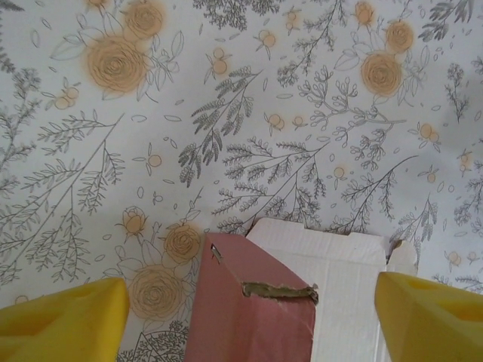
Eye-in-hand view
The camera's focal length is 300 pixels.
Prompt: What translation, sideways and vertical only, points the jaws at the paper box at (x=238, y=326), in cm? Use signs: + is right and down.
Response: (-0.4, 1.5)

